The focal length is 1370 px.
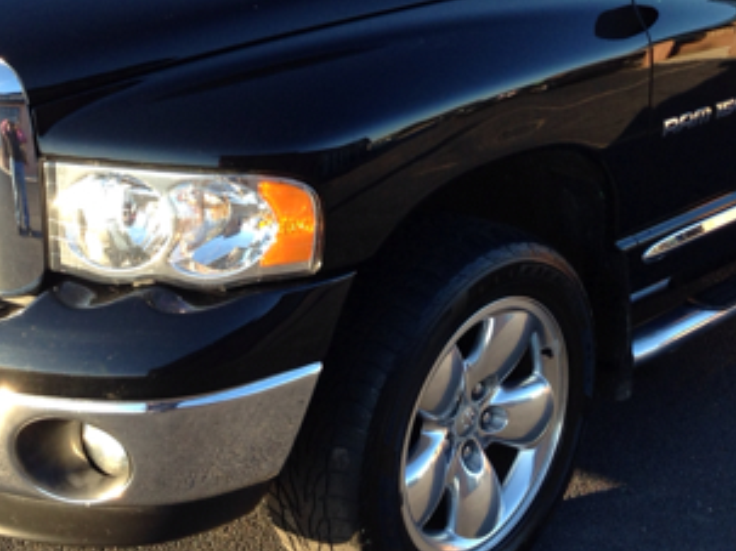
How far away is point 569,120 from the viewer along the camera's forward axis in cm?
287

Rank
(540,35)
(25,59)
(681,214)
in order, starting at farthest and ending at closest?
(681,214) > (540,35) > (25,59)

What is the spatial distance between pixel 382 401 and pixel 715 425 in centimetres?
164

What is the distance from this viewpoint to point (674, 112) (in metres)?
3.17

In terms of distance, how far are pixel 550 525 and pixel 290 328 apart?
1234 mm

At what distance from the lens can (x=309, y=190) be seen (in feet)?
7.80

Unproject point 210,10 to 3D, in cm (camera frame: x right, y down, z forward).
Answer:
(-29, -48, 250)

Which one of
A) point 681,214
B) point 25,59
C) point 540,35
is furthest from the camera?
point 681,214

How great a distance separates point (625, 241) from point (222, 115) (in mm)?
1218

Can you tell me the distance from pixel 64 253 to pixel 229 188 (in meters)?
0.30

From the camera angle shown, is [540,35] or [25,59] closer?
[25,59]

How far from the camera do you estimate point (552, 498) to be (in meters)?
3.18

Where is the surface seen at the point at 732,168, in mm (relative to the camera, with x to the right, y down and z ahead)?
(922, -271, 3453)

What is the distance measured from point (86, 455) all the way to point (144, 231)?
0.42 metres

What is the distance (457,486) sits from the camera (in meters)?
2.94

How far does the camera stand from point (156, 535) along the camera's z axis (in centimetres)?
247

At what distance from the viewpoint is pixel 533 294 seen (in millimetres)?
2894

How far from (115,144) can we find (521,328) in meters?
1.05

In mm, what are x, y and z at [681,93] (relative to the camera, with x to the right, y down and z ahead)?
(730, -425, 3173)

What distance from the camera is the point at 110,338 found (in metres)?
2.28

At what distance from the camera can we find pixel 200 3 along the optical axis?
251 cm

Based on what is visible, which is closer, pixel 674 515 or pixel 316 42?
pixel 316 42
